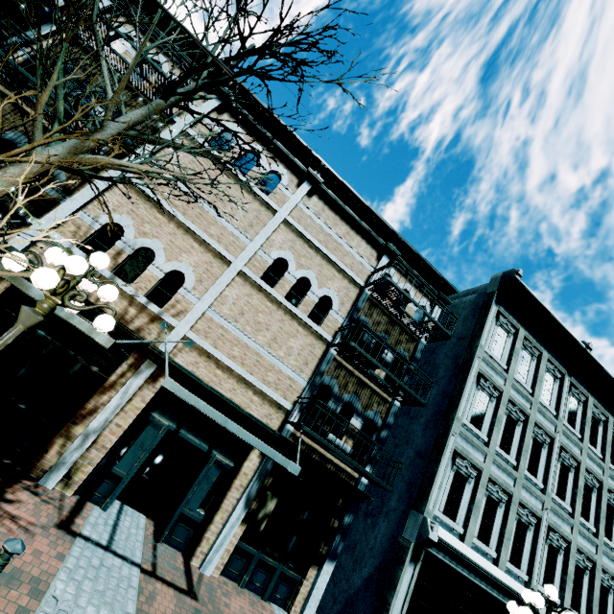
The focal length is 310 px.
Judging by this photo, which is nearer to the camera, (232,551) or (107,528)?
(107,528)

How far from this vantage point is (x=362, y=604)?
8617 mm

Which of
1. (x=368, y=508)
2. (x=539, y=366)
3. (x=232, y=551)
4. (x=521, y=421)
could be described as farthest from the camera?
(x=539, y=366)

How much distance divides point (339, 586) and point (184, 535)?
218 inches

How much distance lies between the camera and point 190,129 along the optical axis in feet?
31.6

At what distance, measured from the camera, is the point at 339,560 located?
33.5ft

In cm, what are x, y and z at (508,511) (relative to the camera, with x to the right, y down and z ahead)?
(674, 684, 1025)

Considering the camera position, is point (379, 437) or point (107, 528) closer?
point (107, 528)

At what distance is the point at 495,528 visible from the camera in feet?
32.9

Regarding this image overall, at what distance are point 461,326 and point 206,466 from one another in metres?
11.0

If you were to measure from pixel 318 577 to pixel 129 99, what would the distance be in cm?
1450

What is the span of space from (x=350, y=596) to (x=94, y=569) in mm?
7630

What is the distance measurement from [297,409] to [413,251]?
7622mm

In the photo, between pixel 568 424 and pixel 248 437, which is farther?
pixel 568 424

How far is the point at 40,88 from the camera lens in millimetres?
3936

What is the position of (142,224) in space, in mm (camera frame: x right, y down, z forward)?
(-4535, -2287, 8461)

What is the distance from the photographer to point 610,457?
13.7 meters

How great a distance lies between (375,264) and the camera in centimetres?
1170

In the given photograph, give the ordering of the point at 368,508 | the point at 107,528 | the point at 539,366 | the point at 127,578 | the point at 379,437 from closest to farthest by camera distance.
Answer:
the point at 127,578
the point at 107,528
the point at 379,437
the point at 368,508
the point at 539,366

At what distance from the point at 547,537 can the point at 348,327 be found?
10.5 metres

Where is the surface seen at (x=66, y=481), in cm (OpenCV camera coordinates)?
(-517, 374, 660)

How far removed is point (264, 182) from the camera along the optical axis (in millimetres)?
10633

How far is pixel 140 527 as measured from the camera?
7.23 meters
